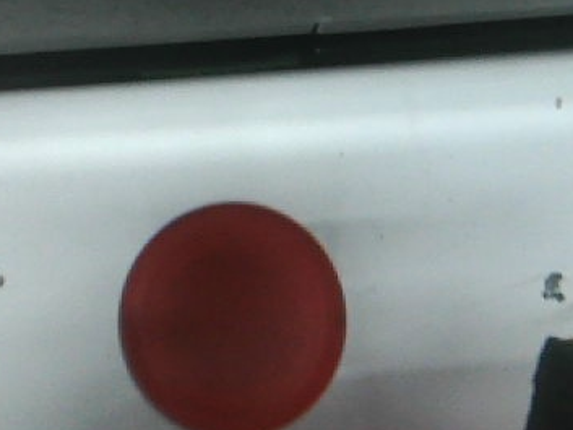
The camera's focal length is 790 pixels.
How much distance separates the camera from the point at (x=249, y=219)?
13.7 centimeters
Find the distance between the point at (x=426, y=409) and the camera.
20.3 centimeters
How far is the point at (x=312, y=395) from the point at (x=49, y=288)?
9.7 centimeters
Does the gap between the lens and the point at (x=49, y=288) exceed 30 centimeters? Return a boolean.
false
